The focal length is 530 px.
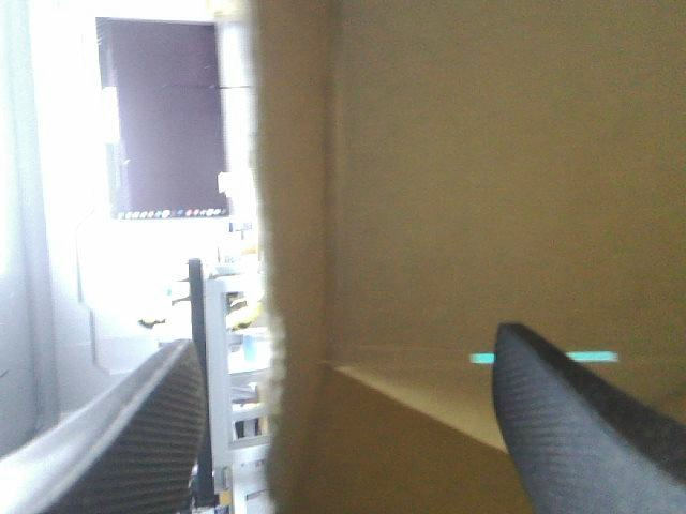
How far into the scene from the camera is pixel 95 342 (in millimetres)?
4631

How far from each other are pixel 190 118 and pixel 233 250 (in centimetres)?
108.8

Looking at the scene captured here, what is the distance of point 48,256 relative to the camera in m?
4.447

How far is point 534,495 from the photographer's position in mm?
101

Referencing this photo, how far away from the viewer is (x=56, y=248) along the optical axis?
446.6cm

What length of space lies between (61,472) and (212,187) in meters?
4.379

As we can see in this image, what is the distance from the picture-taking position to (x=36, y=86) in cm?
422.8

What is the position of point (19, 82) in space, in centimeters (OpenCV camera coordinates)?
(-247.2, -114.8, 415.6)

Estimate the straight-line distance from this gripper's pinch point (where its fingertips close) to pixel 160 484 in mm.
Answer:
44

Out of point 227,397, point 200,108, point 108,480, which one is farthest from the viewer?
point 200,108

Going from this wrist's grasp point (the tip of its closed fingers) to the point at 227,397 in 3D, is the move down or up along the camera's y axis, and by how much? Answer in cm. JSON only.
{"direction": "down", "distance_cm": 48.9}

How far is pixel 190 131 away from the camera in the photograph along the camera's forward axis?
4184mm

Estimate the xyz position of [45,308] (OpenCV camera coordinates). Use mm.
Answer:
(-2474, 663, 4520)

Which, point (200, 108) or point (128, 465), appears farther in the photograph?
point (200, 108)

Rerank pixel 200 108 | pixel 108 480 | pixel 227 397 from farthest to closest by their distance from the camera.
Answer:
pixel 200 108 > pixel 227 397 > pixel 108 480

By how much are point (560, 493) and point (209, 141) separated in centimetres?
433.8

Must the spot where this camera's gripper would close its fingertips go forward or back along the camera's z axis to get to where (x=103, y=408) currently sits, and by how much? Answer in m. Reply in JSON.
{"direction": "back", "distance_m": 0.034}

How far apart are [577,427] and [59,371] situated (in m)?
5.341

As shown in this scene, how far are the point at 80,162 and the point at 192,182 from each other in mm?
947

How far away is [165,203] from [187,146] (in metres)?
0.501

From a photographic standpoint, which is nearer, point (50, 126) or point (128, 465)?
point (128, 465)

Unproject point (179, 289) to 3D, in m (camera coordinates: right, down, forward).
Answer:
(-0.925, 0.344, 3.089)

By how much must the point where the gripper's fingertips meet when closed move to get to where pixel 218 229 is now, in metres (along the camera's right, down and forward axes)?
(-1.050, -0.040, 4.489)

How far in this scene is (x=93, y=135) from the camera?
433.9 centimetres

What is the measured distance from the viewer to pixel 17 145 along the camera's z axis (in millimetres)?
4226

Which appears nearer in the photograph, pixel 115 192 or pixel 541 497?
pixel 541 497

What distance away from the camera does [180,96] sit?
162.33 inches
